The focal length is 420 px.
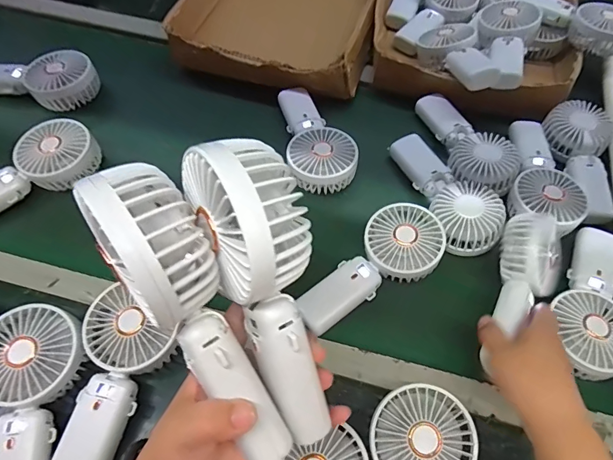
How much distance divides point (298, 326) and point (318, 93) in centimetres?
45.5

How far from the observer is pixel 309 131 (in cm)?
55.3

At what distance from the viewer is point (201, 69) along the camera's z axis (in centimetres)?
63.7

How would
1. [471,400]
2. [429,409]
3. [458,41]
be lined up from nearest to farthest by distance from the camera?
[429,409] → [471,400] → [458,41]

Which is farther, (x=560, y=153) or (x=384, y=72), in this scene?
(x=384, y=72)

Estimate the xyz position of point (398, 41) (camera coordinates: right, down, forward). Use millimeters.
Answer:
(146, -295, 661)

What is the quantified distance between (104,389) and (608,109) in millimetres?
710

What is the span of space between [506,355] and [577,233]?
24.6cm

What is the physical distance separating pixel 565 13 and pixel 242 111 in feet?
1.657

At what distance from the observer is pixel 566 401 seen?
29.1 centimetres

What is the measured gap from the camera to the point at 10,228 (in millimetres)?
551

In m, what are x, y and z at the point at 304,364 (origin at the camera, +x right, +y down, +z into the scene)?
(0.000, 0.079, 0.245)

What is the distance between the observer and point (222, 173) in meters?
0.204

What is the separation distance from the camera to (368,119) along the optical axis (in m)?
0.603

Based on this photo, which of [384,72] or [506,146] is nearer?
[506,146]

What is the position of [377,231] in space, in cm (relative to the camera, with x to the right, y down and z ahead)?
(8.2, 0.1, 47.1)

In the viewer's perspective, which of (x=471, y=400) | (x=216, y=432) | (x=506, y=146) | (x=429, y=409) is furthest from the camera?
(x=506, y=146)

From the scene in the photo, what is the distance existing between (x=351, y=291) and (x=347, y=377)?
0.087 m

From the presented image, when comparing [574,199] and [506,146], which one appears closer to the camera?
[574,199]

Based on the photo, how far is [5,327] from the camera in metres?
0.401

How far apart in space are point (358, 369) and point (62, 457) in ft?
0.868

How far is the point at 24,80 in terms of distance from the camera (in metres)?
0.617

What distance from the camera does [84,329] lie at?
0.400 m
